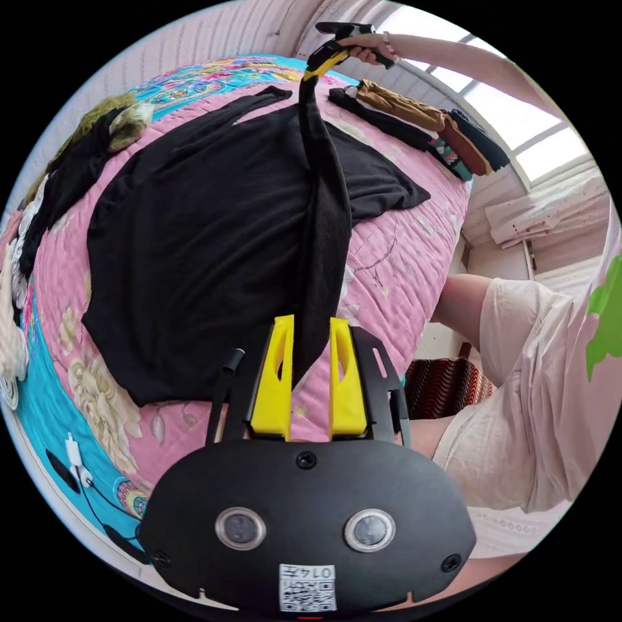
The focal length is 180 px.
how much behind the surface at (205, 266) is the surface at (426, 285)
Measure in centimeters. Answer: Around 16.2 cm.
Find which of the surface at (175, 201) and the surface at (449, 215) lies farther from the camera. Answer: The surface at (449, 215).
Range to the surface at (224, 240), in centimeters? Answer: Around 22.9 cm.
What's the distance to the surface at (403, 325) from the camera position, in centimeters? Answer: Around 33.7 cm.
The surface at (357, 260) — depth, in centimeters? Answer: Around 31.3 cm.
